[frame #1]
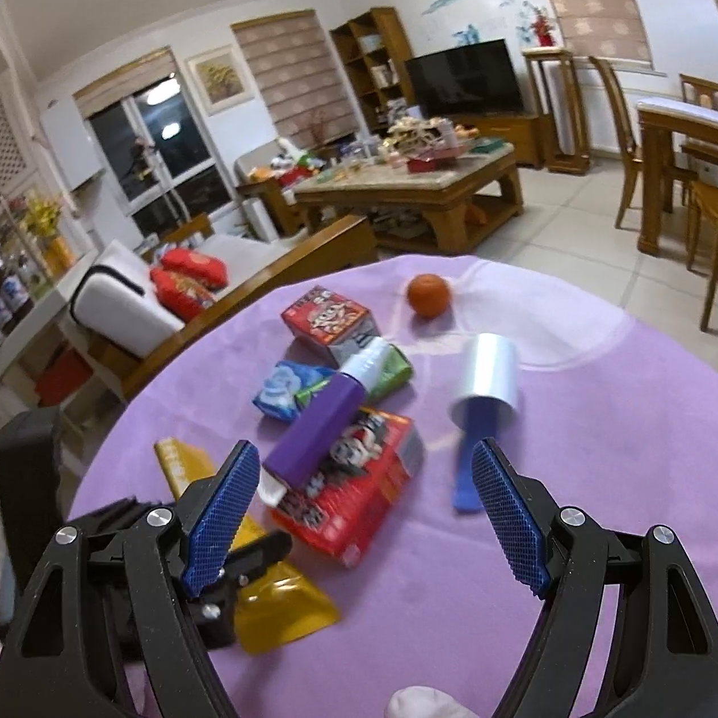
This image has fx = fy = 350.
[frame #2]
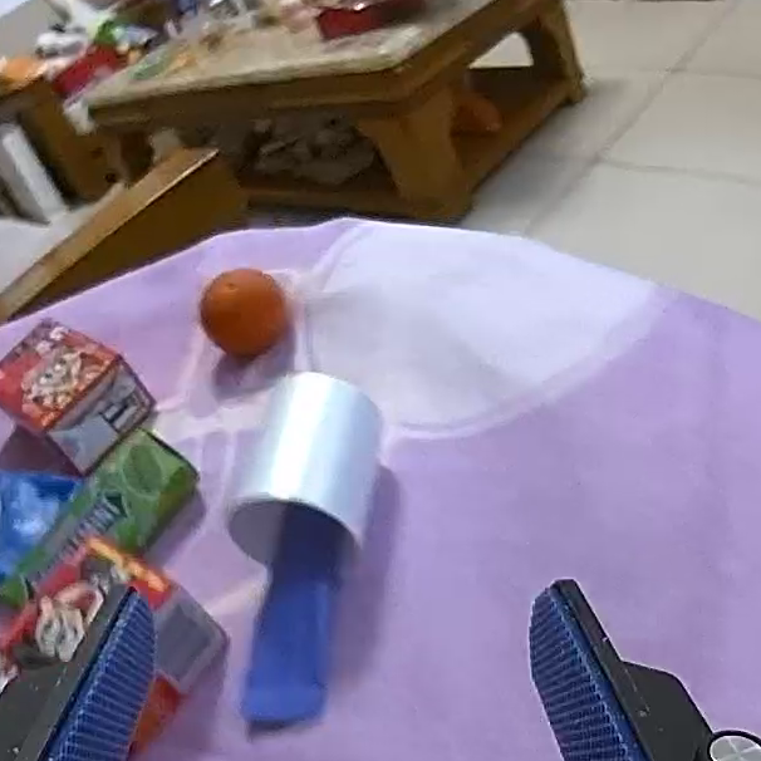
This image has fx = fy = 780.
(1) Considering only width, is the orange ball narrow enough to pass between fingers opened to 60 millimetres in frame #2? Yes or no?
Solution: yes
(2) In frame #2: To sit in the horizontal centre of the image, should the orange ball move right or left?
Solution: right
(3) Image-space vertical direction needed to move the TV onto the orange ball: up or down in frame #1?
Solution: down
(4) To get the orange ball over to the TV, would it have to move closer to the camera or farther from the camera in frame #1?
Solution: farther
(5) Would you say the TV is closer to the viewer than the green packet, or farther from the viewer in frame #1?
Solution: farther
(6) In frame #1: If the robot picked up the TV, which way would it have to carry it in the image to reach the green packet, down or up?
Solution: down
